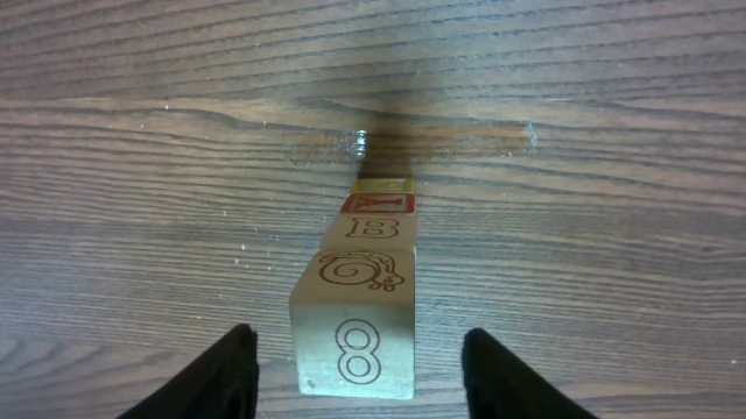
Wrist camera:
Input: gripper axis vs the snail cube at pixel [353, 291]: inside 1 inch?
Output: Yes
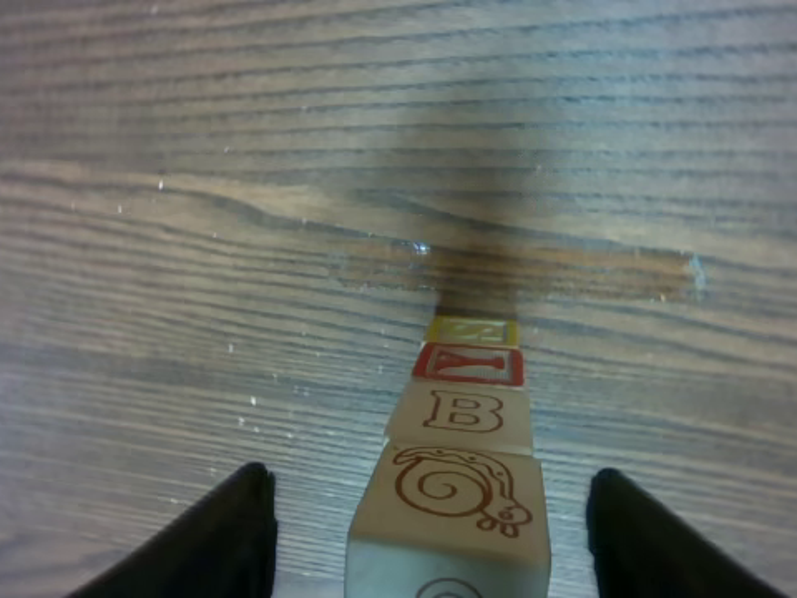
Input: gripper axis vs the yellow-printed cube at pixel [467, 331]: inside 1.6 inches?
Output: Yes
